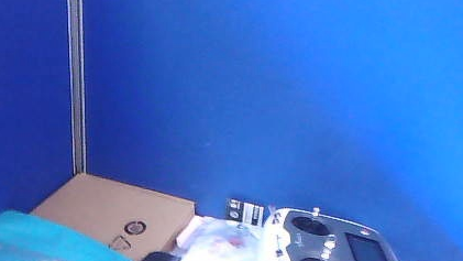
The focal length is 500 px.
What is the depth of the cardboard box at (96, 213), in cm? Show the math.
Actual size ≈ 17.4 cm
Edges: (46, 199), (176, 235)
Size in pixels = √((176 − 46)² + (235 − 199)²) = 135 px
Distance = focal length × actual size / size in pixels = 500 × 17.4 / 135 = 64.4 cm
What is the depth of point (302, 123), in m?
0.585
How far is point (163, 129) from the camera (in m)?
0.634
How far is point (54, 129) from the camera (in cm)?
61.5
